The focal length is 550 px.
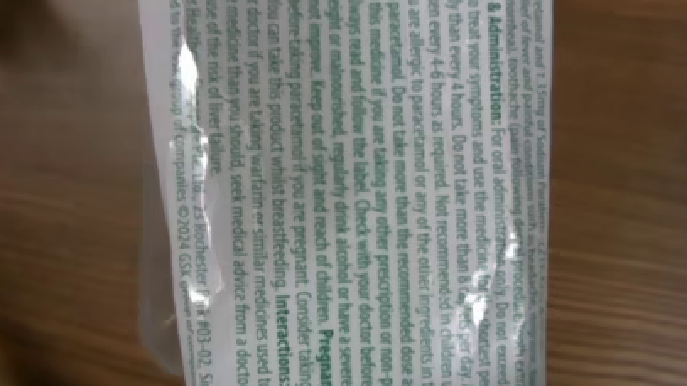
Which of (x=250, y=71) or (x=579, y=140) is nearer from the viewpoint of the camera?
(x=250, y=71)

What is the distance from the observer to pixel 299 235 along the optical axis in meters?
0.06

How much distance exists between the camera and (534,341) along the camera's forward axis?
6.2cm

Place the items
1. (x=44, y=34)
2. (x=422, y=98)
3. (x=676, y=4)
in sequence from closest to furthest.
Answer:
(x=422, y=98) → (x=676, y=4) → (x=44, y=34)

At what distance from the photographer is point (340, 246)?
0.06 m

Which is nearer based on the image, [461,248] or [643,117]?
[461,248]

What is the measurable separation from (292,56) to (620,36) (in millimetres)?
241

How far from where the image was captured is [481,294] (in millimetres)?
61

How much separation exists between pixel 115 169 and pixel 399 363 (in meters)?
0.31

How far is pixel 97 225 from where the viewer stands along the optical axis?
13.45 inches

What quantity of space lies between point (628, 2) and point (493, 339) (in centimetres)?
24.4

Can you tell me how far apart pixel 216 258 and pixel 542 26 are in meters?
0.04

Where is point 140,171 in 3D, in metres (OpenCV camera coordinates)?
(-0.116, -0.013, 0.328)

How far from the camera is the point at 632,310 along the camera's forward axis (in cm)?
26.5

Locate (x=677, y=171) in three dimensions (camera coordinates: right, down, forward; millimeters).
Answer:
(162, -11, 251)

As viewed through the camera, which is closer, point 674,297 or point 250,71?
point 250,71

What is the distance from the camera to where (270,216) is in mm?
61

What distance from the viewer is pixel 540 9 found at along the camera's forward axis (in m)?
0.06

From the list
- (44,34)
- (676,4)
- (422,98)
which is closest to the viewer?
(422,98)

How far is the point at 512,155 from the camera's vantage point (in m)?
0.06

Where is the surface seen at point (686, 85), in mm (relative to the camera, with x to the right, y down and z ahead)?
(162, -51, 244)
